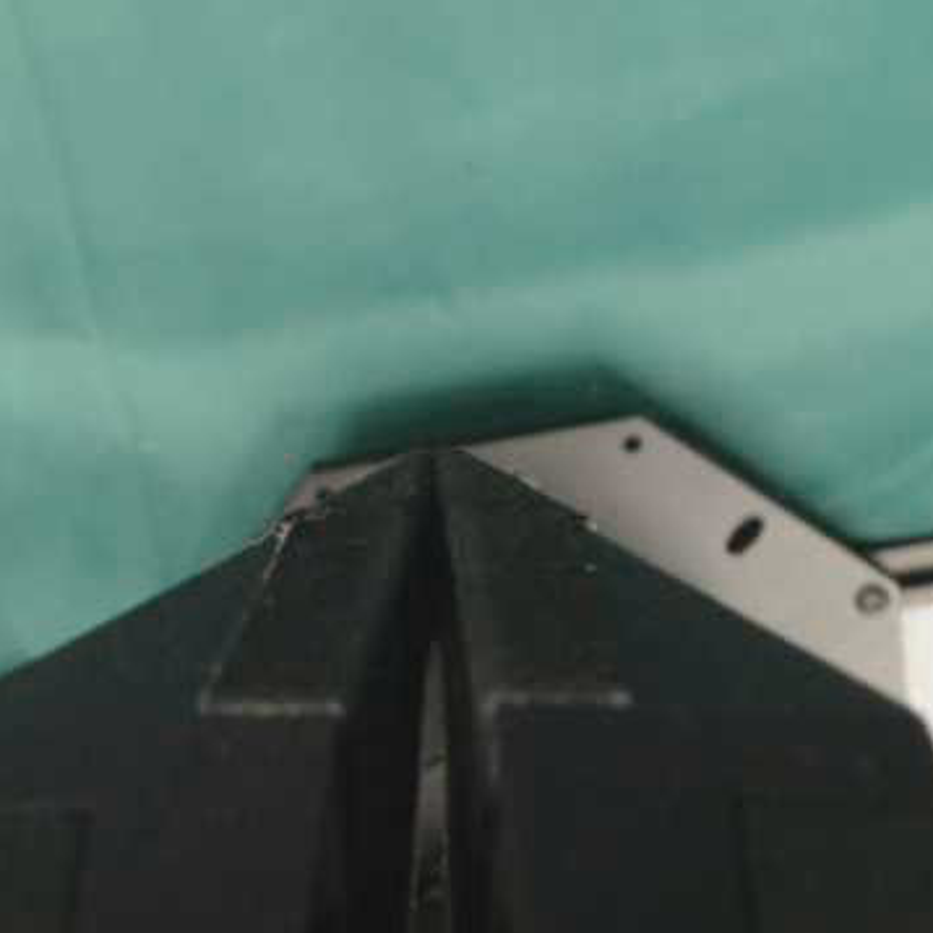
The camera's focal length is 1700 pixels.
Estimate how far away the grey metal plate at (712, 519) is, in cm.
43.5
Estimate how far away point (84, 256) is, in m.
0.43
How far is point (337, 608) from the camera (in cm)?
13.6
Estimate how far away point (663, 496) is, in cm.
42.4
